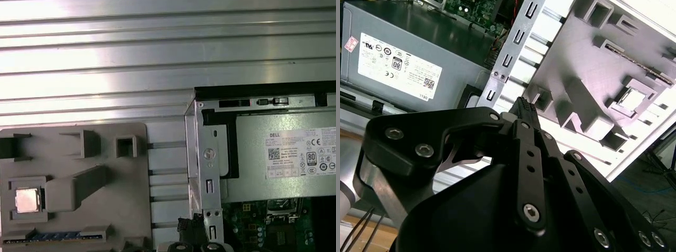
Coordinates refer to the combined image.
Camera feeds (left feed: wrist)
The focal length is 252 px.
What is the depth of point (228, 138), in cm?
21.2
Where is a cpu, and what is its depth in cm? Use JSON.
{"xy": [29, 201], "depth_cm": 35.4}
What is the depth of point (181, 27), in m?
0.390
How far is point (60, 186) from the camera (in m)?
0.232
